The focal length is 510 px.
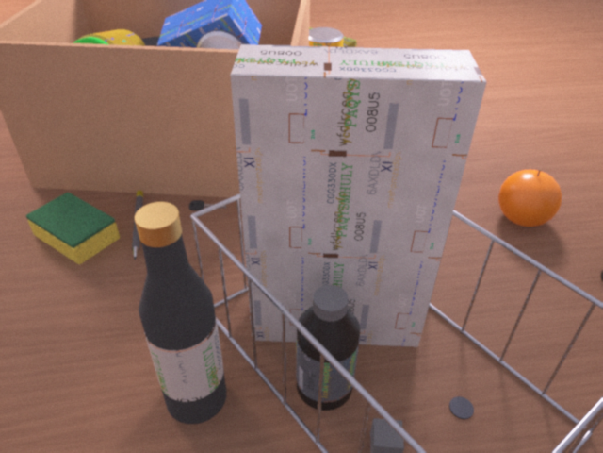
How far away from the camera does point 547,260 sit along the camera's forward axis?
0.66 metres

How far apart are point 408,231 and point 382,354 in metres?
0.17

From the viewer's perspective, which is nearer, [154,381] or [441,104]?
[441,104]

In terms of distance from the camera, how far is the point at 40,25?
2.490 feet

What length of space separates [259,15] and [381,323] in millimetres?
591

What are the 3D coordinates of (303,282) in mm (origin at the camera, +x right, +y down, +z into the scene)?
(2, 55, 498)

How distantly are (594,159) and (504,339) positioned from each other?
0.46m

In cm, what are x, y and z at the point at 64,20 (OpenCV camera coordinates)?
(-38.3, -33.2, 82.4)

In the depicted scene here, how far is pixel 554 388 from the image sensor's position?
519 millimetres

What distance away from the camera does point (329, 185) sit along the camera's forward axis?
0.42 m

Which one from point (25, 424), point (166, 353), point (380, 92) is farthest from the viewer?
point (25, 424)

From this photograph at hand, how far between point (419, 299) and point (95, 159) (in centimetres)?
49.8

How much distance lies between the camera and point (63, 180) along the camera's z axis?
2.494 ft

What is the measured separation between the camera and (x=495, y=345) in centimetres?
55.9

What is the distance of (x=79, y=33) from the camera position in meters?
0.88

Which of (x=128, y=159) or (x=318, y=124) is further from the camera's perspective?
(x=128, y=159)

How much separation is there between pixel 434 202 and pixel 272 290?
0.18 m

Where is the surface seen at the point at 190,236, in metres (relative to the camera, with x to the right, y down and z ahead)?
(-0.150, 0.013, 0.691)

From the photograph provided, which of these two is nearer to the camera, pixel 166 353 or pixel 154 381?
pixel 166 353

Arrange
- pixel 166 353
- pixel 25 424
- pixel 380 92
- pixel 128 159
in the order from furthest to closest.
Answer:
pixel 128 159 → pixel 25 424 → pixel 166 353 → pixel 380 92

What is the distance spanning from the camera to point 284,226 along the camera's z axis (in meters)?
0.45

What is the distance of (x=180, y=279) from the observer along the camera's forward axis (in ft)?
1.26

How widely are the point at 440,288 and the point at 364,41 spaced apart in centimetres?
82.0
